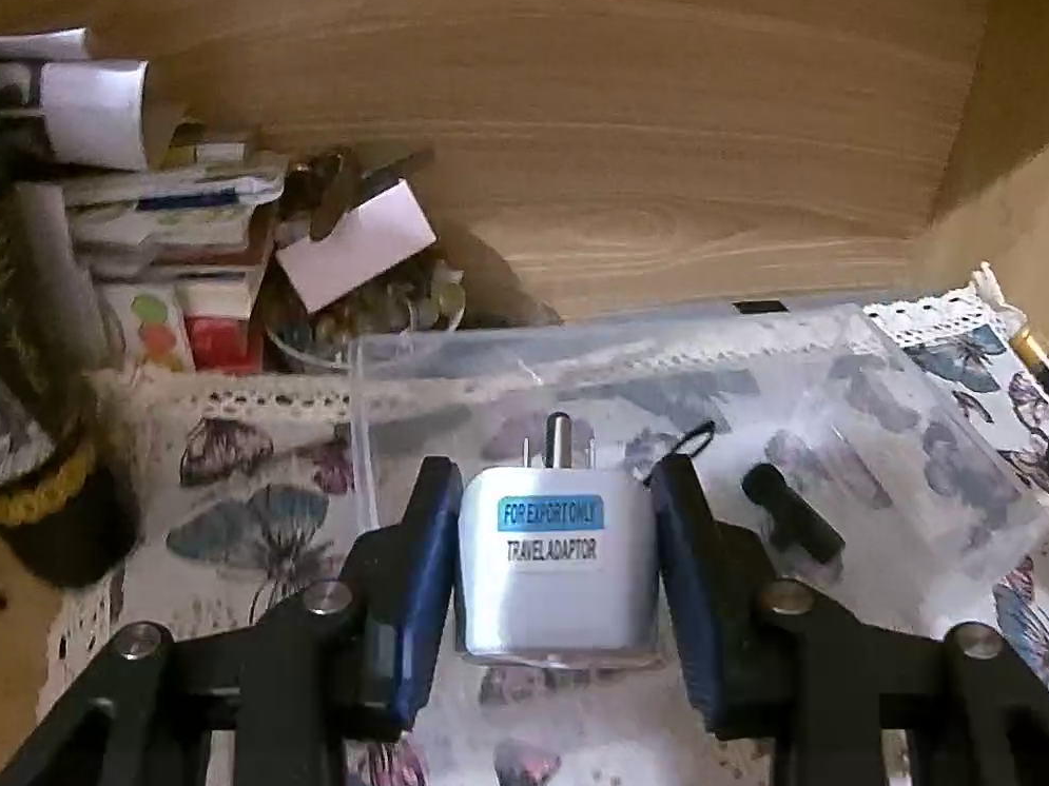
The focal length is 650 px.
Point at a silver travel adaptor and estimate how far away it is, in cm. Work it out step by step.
Pixel: (555, 575)
Endpoints: (459, 538), (656, 535)
Apparent size = √((656 − 459)² + (538 − 535)²) = 197 px
Actual size ≈ 3.2 cm
Depth = focal length × actual size / apparent size = 650 × 3.2 / 197 = 10.6 cm
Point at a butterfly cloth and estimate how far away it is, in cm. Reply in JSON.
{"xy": [263, 538], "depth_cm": 23.7}
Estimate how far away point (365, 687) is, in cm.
6.5
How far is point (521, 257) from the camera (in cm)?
41.2
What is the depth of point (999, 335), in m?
0.425
